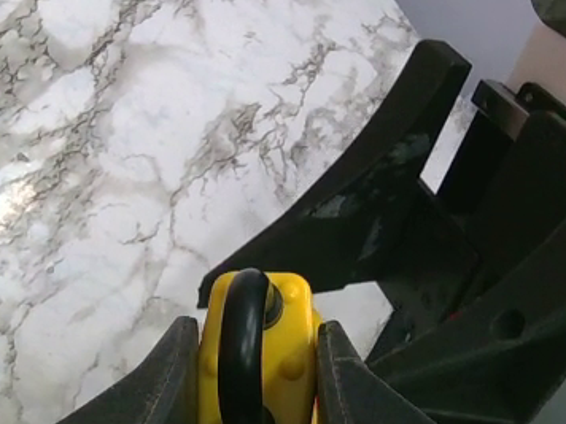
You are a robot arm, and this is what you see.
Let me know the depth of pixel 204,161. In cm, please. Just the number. 46.2
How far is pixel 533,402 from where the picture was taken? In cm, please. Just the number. 18.1
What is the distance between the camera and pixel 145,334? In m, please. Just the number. 0.382
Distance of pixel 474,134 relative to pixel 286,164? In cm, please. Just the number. 29.8
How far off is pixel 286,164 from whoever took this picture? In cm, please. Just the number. 51.6
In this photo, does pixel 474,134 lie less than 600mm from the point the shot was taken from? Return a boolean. True
